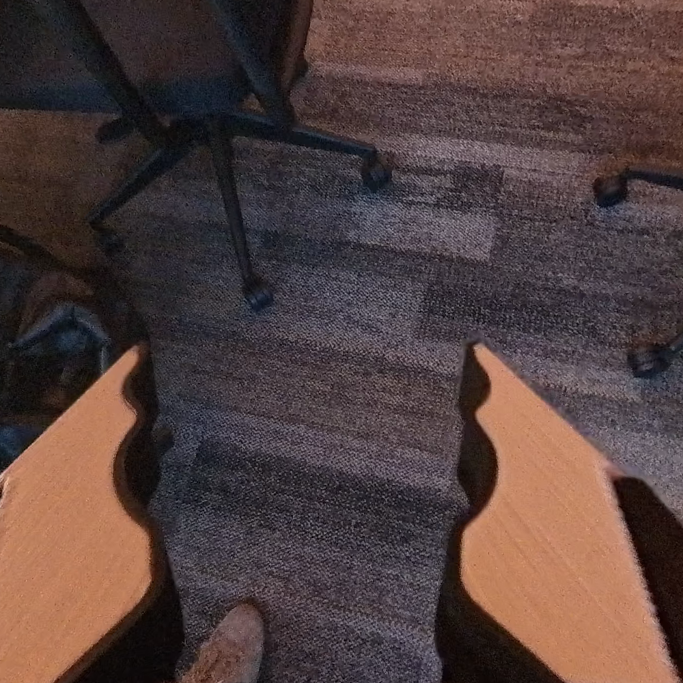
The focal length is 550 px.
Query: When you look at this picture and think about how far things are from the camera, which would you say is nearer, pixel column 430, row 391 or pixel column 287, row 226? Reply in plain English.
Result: Of pixel column 430, row 391 and pixel column 287, row 226, the lower depth value goes to pixel column 430, row 391.
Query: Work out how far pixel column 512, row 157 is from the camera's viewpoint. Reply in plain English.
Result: Seen from the camera, pixel column 512, row 157 lies at a depth of 52.0 inches.
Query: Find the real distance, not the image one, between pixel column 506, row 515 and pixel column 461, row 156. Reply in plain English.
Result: The estimated distance from pixel column 461, row 156 to pixel column 506, row 515 is 53.0 inches.
